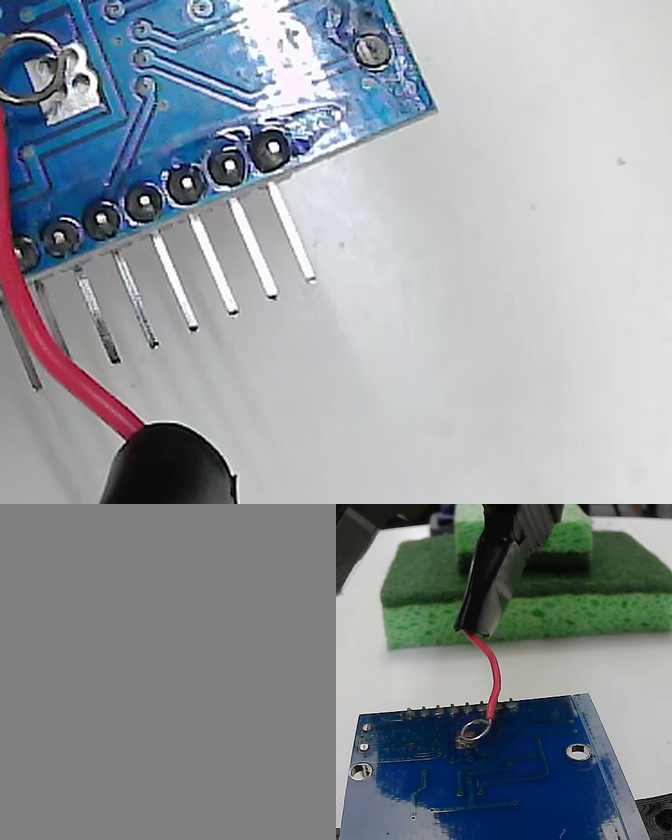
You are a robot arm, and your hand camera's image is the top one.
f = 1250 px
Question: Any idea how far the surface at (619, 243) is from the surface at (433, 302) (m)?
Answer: 0.04m

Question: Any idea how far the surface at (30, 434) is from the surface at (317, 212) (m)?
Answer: 0.07m

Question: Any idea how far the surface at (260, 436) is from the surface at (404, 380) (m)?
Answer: 0.03m

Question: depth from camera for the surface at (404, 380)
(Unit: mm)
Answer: 226mm

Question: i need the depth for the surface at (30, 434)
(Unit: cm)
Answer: 21cm

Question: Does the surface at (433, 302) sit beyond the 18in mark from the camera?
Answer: no

